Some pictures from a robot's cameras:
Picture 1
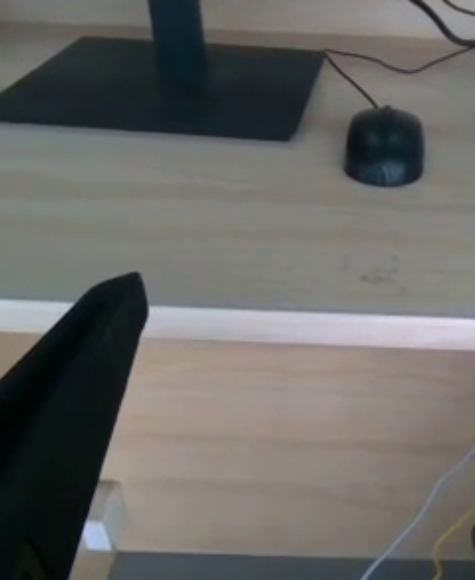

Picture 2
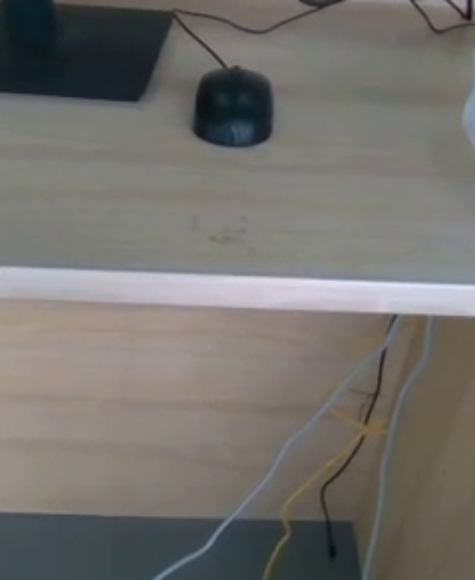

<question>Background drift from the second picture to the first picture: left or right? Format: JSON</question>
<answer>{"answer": "right"}</answer>
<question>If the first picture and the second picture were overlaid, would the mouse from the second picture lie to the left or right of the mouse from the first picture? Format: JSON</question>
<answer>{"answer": "left"}</answer>
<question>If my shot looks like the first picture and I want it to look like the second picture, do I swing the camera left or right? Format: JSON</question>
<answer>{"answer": "right"}</answer>
